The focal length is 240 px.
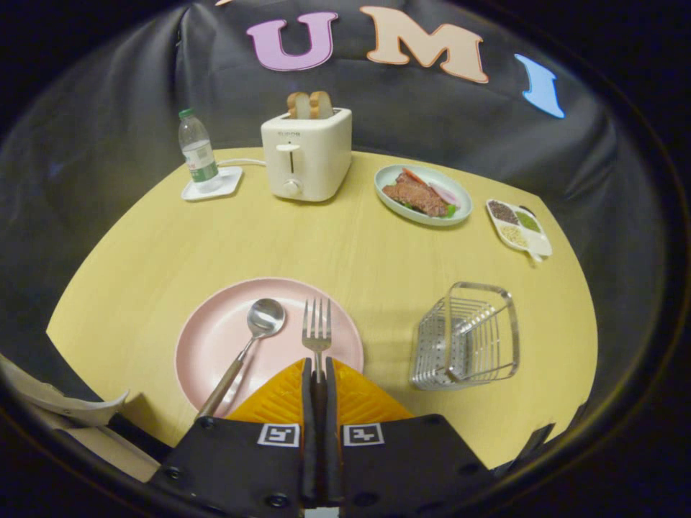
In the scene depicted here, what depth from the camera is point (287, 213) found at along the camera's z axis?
16.13 inches

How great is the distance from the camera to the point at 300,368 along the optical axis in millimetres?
122

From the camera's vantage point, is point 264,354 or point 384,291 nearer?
point 264,354

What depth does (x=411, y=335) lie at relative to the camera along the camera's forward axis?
0.268 meters

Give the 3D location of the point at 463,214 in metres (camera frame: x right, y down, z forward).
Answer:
(0.225, -0.097, 0.403)

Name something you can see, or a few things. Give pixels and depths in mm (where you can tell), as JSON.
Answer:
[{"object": "toaster", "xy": [306, 154], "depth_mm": 335}, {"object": "water bottle", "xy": [199, 151]}, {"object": "small divided tray", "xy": [518, 226], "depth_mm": 392}, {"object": "wire cutlery holder", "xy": [468, 338]}, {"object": "fork", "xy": [317, 329]}, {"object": "pink plate", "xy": [209, 338], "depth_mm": 237}]

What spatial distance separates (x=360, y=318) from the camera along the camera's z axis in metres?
0.283

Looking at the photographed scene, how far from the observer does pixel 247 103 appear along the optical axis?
556mm

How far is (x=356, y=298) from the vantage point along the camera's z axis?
300mm

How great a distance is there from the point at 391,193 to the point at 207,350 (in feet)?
1.348

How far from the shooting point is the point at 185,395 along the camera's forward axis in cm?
17.1

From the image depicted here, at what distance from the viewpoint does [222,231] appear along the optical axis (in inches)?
14.79

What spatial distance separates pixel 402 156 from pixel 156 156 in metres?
0.915

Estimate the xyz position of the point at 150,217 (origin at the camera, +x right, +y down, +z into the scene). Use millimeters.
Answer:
(-453, -120, 408)

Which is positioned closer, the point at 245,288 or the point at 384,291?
the point at 245,288

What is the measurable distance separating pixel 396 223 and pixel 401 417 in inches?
14.30

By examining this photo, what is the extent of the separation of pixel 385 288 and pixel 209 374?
0.258 metres

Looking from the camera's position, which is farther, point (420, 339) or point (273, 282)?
point (273, 282)
